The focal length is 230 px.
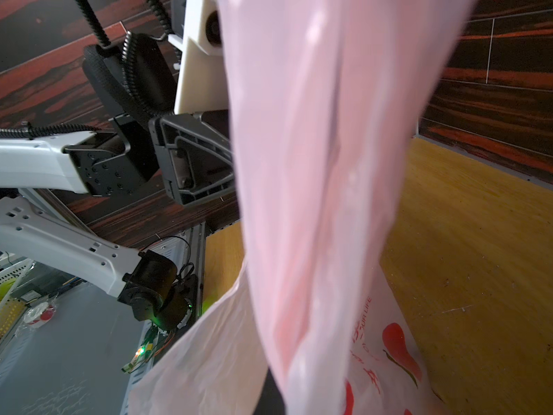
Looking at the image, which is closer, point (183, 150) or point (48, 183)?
point (183, 150)

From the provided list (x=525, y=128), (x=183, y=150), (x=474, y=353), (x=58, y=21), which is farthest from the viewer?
(x=58, y=21)

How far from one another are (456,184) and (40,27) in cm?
90.6

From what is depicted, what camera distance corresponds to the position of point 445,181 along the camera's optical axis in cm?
51.0

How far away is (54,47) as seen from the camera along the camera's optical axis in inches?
19.71

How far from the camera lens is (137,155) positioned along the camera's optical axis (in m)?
0.259

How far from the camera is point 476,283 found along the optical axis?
335mm

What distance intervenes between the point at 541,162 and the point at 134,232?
1.010 metres

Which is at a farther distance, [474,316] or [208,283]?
[208,283]

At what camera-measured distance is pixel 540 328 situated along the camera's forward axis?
270mm

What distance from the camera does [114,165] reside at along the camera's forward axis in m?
0.263

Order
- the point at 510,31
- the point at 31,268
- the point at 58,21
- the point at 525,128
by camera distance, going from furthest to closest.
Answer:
the point at 31,268 > the point at 58,21 > the point at 525,128 > the point at 510,31

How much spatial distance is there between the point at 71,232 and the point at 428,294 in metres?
0.552

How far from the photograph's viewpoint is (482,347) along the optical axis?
0.280m

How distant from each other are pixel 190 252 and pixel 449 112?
2.557ft

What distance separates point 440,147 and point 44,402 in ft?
3.363

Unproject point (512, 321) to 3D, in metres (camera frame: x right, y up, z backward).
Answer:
(0.308, -0.139, -0.285)

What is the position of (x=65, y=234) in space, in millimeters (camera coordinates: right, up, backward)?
(-309, -37, -362)

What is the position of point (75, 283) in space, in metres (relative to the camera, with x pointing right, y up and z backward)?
(-0.604, -0.215, -0.744)

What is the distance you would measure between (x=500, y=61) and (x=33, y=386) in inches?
43.76

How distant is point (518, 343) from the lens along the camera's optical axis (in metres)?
0.268

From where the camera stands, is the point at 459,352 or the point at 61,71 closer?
the point at 459,352

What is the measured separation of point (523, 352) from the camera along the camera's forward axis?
26.1 cm
